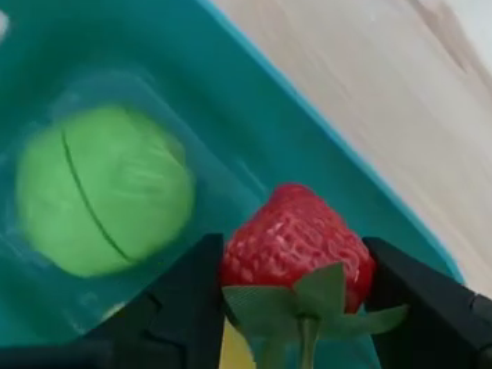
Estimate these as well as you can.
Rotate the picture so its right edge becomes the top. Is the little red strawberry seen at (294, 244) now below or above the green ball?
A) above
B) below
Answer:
A
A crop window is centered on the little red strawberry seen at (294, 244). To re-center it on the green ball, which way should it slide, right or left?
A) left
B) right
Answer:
A
